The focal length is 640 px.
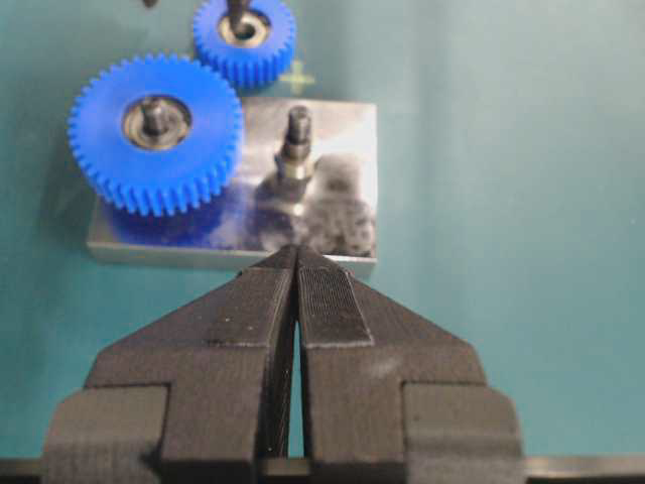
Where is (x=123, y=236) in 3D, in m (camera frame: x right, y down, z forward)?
(-0.097, -0.001, 0.333)

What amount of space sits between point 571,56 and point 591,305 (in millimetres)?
177

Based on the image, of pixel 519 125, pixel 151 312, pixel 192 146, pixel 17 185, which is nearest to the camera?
pixel 192 146

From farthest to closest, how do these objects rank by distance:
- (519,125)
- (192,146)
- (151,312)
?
(519,125), (151,312), (192,146)

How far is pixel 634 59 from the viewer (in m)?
0.43

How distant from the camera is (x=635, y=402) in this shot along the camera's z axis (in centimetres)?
33.0

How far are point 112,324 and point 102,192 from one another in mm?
73

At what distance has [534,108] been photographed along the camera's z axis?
1.341 ft

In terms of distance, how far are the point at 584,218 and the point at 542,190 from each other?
2.9cm

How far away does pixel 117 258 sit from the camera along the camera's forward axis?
1.126 feet

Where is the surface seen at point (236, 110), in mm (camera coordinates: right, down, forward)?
(-37, -63, 319)

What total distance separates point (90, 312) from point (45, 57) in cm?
17.6

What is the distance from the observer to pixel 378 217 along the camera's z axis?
1.209 ft

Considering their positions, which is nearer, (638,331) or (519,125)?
(638,331)

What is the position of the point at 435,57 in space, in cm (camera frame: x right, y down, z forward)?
(8.2, -11.8, 42.2)

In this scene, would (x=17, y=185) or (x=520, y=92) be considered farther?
(x=520, y=92)

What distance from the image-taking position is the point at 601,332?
1.134 ft

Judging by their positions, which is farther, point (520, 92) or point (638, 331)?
point (520, 92)

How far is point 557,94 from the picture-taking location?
0.41 meters

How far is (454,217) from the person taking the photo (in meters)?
0.37

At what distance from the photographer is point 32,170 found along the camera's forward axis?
37.1 centimetres

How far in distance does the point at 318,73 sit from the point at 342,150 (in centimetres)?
7.6

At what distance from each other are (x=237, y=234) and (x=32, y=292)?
11.3 centimetres
